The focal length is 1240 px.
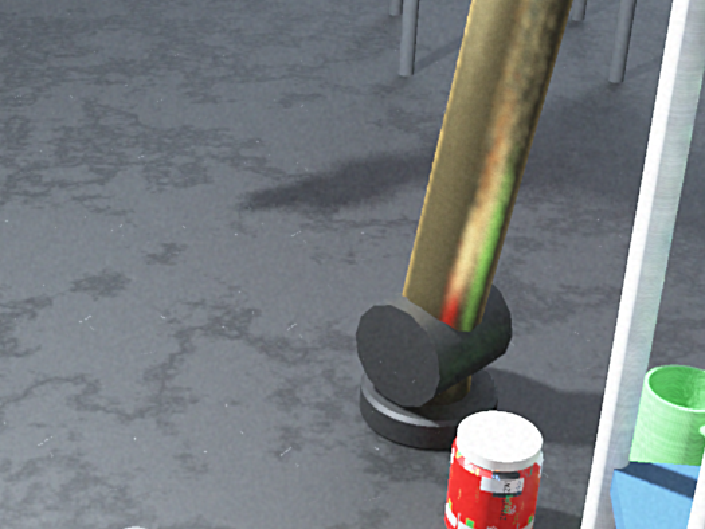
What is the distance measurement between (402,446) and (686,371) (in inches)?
11.24

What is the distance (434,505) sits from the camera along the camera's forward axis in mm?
1175

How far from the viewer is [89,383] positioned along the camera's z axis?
1.32 metres

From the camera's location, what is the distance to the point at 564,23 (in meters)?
1.06

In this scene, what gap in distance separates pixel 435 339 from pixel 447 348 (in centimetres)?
1.7

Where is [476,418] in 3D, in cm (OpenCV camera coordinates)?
(11.0, 13.8, 112.2)

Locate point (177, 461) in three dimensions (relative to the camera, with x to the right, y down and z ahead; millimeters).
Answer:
(-172, 194, 1210)

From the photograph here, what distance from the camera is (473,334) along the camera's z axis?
122.7cm

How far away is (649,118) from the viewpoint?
2.11 meters

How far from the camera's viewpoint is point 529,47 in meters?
1.05

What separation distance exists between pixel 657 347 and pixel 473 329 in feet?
1.06

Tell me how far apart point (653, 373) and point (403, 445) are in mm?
253

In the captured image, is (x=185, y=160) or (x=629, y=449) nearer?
(x=629, y=449)

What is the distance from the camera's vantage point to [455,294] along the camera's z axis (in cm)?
119.0

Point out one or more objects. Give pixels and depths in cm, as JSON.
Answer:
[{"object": "jar", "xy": [494, 481], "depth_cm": 107.8}]

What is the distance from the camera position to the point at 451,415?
124.6 centimetres
